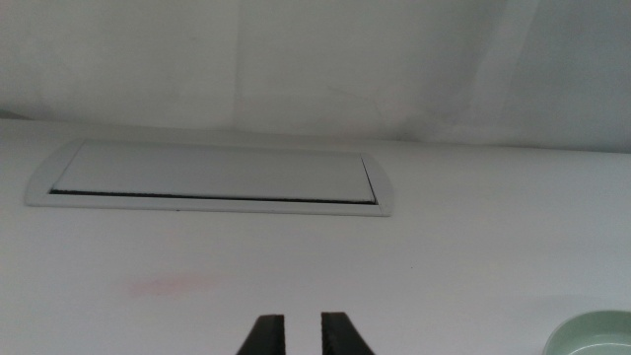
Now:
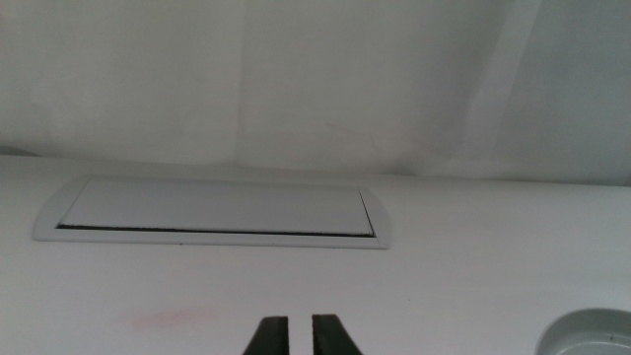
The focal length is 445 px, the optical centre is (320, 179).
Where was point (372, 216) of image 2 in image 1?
[374, 183]
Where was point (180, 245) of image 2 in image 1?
[177, 211]
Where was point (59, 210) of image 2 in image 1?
[52, 175]
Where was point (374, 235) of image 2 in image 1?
[376, 202]
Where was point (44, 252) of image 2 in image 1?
[37, 218]
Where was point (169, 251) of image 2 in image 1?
[165, 218]
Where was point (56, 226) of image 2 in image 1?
[49, 191]
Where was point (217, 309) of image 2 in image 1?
[215, 276]
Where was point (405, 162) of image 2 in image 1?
[409, 127]
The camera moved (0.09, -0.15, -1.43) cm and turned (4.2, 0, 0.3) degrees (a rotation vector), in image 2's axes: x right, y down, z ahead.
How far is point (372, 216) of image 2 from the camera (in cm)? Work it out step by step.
Match in image 1: (374, 183)
Lens distortion: small
Corrected for the turn = (374, 183) rotated by (-4.2, 0, -0.3) degrees = (374, 215)
Shift in x = 374 - 372 = 2 px, too small to triangulate
Depth ≈ 48.1 cm
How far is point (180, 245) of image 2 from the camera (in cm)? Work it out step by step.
Match in image 1: (177, 211)
Lens distortion: small
Corrected for the turn = (177, 211) rotated by (-4.2, 0, -0.3) degrees = (176, 245)
Shift in x = 176 - 180 = -4 px, too small to triangulate
Depth ≈ 40.3 cm
